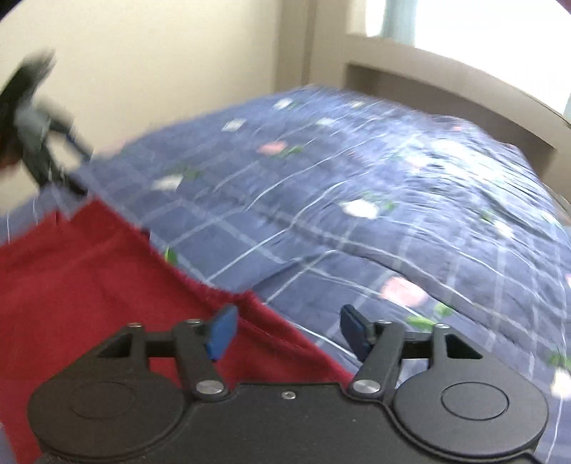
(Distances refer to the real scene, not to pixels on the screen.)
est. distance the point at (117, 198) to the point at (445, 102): 170.3 cm
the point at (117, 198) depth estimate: 33.7 cm
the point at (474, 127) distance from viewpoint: 74.3 cm
